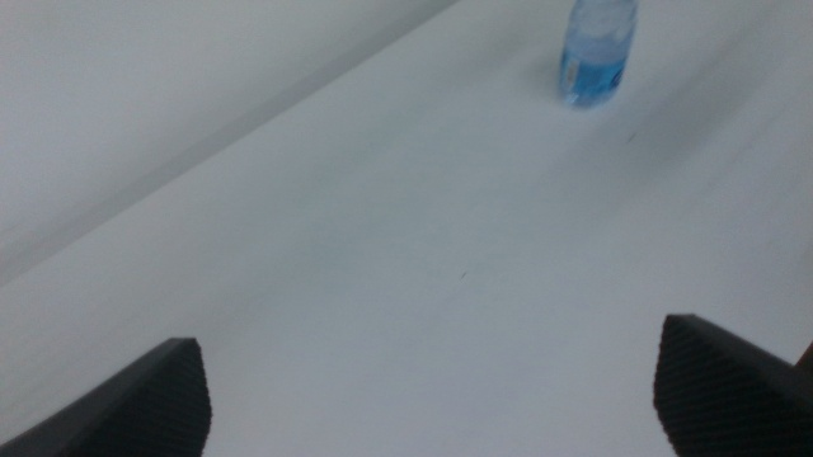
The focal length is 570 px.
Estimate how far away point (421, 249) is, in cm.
52.3
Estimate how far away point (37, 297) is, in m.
0.530
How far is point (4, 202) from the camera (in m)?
0.547
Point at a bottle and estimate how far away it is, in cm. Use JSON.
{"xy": [597, 52], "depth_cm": 56.4}
